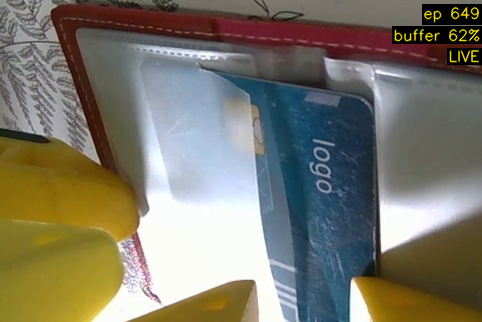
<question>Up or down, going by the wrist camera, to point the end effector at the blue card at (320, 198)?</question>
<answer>up</answer>
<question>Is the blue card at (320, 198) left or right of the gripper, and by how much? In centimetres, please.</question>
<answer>right: 0.3</answer>
